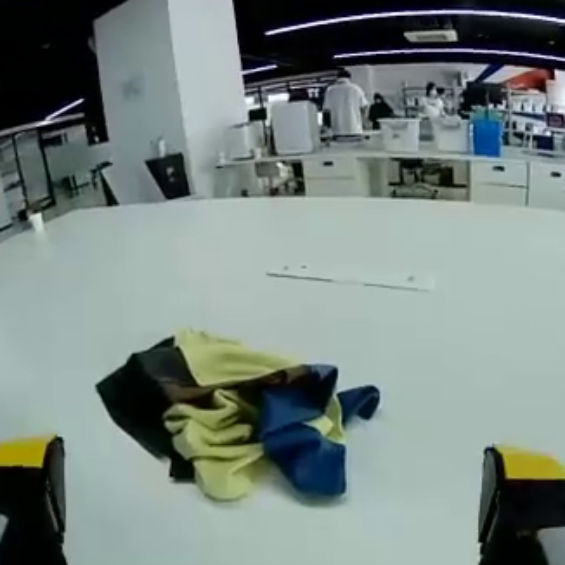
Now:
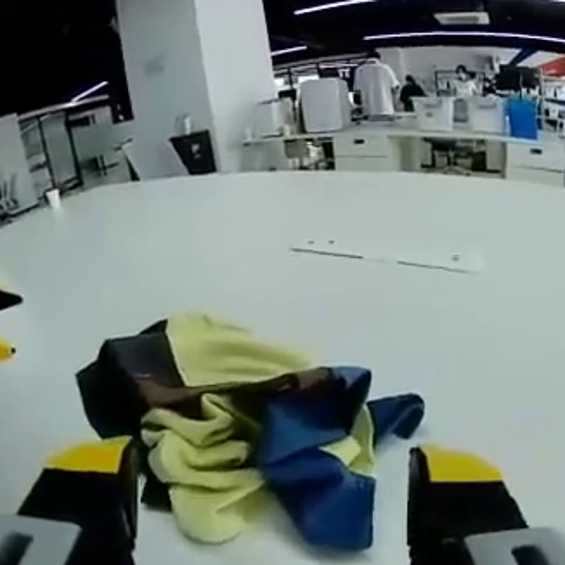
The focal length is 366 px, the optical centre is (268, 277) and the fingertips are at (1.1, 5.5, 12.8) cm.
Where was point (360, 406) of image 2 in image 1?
[331, 393]
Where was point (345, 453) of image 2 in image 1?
[322, 426]
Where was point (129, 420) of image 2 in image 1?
[151, 415]
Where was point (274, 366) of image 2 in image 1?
[263, 367]
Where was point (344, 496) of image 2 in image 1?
[322, 458]
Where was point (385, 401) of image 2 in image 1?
[350, 391]
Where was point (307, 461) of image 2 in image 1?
[294, 433]
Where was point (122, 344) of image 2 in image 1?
[144, 356]
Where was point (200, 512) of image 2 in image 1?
[218, 476]
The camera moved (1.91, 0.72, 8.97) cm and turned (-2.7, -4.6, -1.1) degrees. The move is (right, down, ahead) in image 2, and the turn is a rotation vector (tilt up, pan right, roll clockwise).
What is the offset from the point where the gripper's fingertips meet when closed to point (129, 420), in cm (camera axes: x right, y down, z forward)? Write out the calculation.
Same point in image 1: (151, 415)
Lens distortion: significant, but it mostly cancels in the depth
Corrected for the turn = (151, 415) rotated by (2.7, 4.6, 1.1) degrees = (182, 391)
Disparity in x = 182 - 129 = 53 px
Pixels from centre = 182 - 268 = -86 px
Depth = (focal length * move right - pixels from centre * move ahead) / disparity = (366 * 1.91 - (-86) * 8.97) / 53 = (699.06 - (-771.42)) / 53 = 1470.48 / 53 = 27.7 cm
Right of the camera ~ -11.8 cm
Down from the camera ~ 12.1 cm
From the fingertips = (right, down, depth) - fingertips = (-11.8, 12.1, 27.7) - (1.1, 5.5, 12.8) = (-12.9, 6.6, 14.9) cm
Would closing now pinch that exact spot? no
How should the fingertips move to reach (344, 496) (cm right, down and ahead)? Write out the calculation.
Same point in image 1: (322, 458)
Lens distortion: too large to triangulate
Estimated depth ~ 17.9 cm
Right of the camera ~ 4.3 cm
Down from the camera ~ 12.5 cm
From the fingertips = (right, down, depth) - fingertips = (4.3, 12.5, 17.9) - (1.1, 5.5, 12.8) = (3.2, 7.0, 5.1) cm
Would closing now pinch that exact spot? no
